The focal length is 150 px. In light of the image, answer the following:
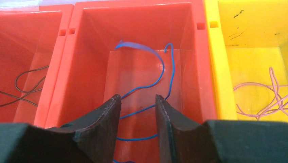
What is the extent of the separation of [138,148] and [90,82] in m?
0.091

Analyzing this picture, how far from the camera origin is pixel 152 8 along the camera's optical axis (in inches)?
5.41

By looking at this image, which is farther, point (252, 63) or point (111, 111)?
point (252, 63)

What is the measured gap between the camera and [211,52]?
0.109 meters

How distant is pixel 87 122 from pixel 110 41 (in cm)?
13.6

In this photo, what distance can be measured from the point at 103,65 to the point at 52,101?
0.286 feet

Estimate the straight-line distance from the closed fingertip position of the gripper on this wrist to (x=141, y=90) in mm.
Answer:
39

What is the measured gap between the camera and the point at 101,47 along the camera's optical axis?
0.586 ft

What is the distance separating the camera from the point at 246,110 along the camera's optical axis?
0.532 feet

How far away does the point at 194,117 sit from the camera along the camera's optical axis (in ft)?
0.383

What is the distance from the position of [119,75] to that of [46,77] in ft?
0.299

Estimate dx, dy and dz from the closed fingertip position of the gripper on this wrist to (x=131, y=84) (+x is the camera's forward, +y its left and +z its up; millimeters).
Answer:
(43, 9, 14)

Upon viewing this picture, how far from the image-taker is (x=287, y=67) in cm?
16.9

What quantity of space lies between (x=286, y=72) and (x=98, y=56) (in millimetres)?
222

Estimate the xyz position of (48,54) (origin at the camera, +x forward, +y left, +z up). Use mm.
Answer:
(222, 144, 40)

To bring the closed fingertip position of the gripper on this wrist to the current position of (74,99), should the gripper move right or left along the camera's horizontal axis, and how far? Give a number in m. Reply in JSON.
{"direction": "left", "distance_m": 0.054}

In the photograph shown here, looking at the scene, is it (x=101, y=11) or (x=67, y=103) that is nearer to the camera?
(x=67, y=103)

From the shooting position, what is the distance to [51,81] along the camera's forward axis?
118mm

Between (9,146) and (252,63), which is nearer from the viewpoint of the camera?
(9,146)

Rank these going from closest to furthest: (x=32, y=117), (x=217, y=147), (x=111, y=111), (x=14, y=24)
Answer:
(x=217, y=147) → (x=111, y=111) → (x=14, y=24) → (x=32, y=117)

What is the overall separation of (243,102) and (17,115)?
287 mm

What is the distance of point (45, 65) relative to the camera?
0.216 m

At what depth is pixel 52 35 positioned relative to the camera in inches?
7.33

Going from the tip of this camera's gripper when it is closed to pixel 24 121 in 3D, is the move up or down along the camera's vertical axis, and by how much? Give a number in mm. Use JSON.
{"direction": "down", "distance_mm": 37}

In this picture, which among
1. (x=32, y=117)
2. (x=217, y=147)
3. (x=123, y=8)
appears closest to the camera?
(x=217, y=147)

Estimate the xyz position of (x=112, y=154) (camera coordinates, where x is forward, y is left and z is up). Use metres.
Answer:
(0.111, 0.023, -0.057)

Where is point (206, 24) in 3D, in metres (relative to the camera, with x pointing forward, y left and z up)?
(0.118, -0.052, 0.046)
